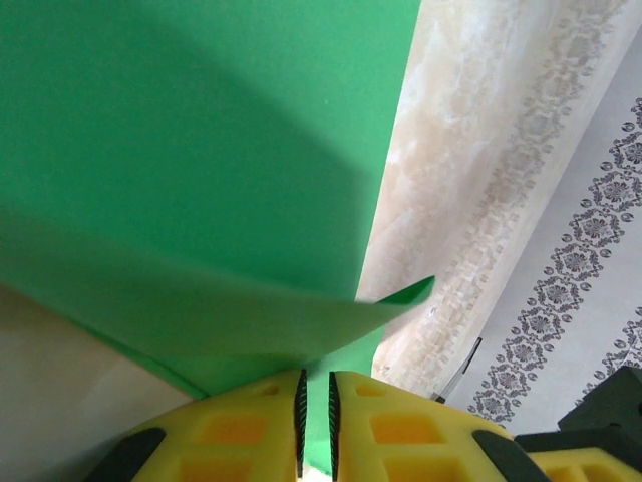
Q1. Compare the depth of pixel 531,297 and the green paper located at 201,151; which is closer to the camera?
A1. The green paper located at 201,151.

Q2. What's the depth of pixel 614,105 in this frame? Use cm. Roughly is fine.
A2. 56 cm.

Q3. Compare the depth of pixel 249,103 and pixel 564,424; which is closer to the camera?
A3. Pixel 249,103.

Q4. How much distance separates the camera from pixel 38,253? Use cm. Roughly is fine.
A4. 4 cm.

Q5. Distance of pixel 552,114 from the lens? Use cm. Roughly is fine.
A5. 26 cm.

Q6. So how far away from us is pixel 484,380 in this picture? Use cm. Roughly is fine.
A6. 71 cm.

Q7. Give me the direct distance from the green paper located at 201,151 to pixel 531,297. Use cm. Roughly is fine.
A7. 72 cm.

